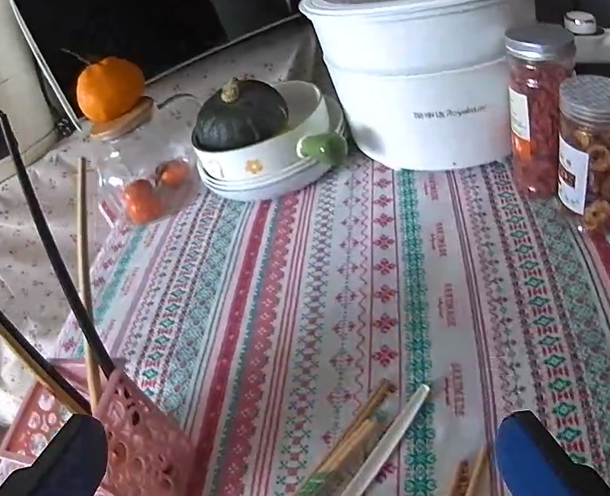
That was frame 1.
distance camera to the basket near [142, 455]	0.25 m.
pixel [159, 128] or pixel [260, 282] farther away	Pixel [159, 128].
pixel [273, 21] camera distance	0.62 m.
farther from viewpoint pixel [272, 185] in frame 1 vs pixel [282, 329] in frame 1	Pixel [272, 185] in frame 1.
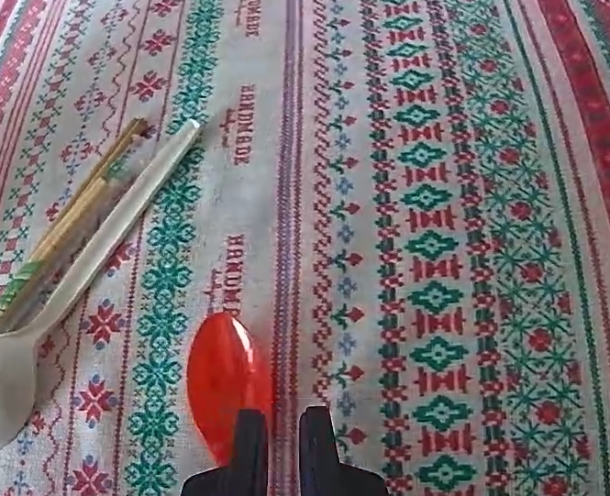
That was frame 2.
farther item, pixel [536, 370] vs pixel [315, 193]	Pixel [315, 193].
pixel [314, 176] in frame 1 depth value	0.48 m.
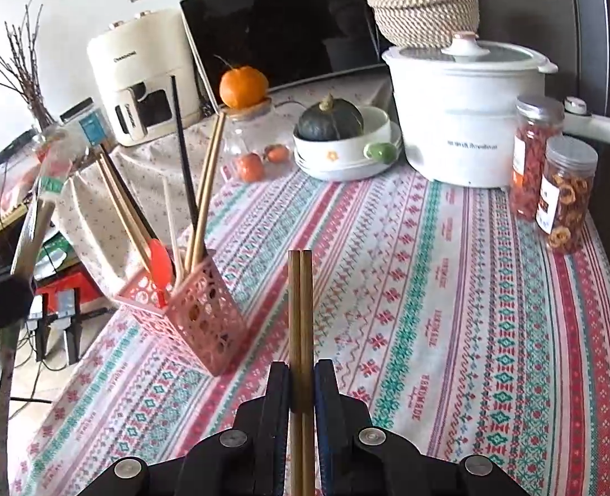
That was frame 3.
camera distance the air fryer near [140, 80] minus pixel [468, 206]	0.20 m.
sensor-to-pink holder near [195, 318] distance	0.28 m.
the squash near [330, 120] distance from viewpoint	0.48 m.
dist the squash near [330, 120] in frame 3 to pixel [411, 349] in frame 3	0.34 m.
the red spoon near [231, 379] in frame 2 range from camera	0.17 m.
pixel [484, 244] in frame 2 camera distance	0.18 m.
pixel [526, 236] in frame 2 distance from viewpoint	0.17 m.
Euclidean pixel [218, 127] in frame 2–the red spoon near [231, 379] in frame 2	0.10 m.
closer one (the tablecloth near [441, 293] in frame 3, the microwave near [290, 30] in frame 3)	The tablecloth.
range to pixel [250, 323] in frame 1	0.38 m.
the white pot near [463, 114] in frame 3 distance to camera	0.36 m.
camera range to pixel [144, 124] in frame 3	0.63 m.
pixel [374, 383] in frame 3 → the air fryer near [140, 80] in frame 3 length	0.72 m.
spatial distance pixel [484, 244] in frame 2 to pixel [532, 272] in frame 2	0.02 m.
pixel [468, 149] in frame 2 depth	0.19 m.
